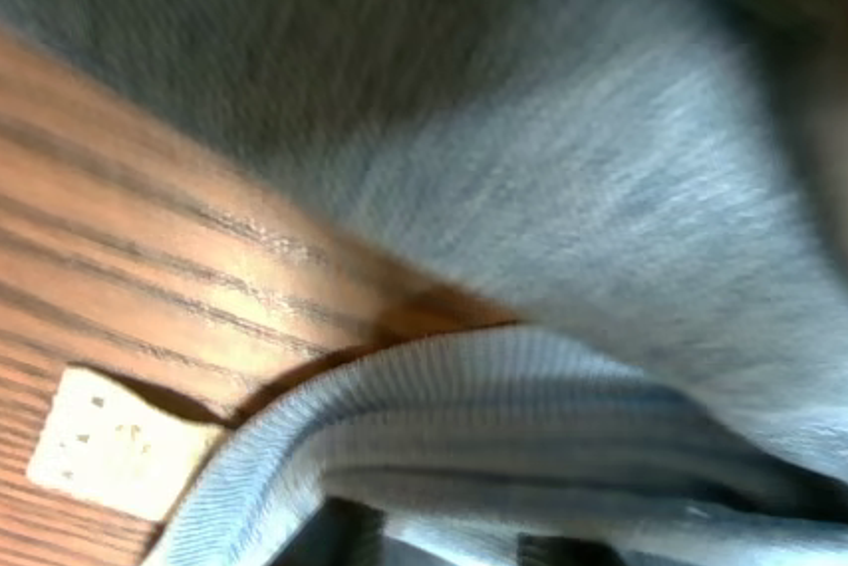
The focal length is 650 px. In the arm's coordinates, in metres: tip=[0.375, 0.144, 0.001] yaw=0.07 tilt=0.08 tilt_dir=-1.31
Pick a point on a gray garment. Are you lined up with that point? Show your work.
Gray garment: at (473, 76)
Going straight down, the gripper lands at: (449, 504)
Error right in the image ≈ 0.002 m
Error up in the image ≈ 0.061 m
Image right, in the arm's axes = (cos(yaw), sin(yaw)) = (cos(0.07), sin(0.07)) = (0.998, 0.070)
Image up, in the arm's axes = (-sin(yaw), cos(yaw)) = (-0.070, 0.998)
Move = error right · image right + error up · image up = 0.002 · (0.998, 0.070) + 0.061 · (-0.070, 0.998) = (-0.002, 0.061) m
Target = tip + move = (0.375, 0.144) + (-0.002, 0.061) = (0.373, 0.205) m
Length of the move = √((-0.002)² + 0.061²) = 0.061 m
Lined up (within 0.02 m)? 0.061 ≥ 0.02, so no
